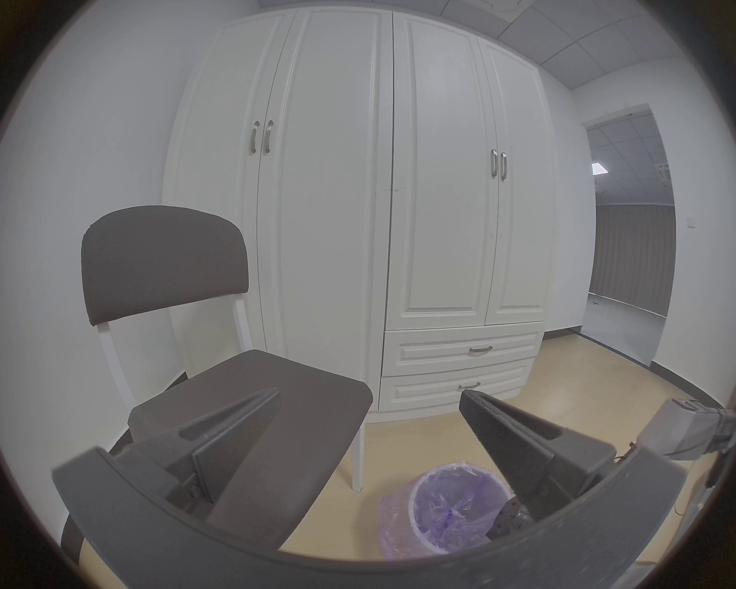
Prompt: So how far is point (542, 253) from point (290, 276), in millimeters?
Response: 985 mm

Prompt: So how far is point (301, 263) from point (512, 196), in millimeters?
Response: 785 mm

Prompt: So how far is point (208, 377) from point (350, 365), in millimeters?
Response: 440 mm

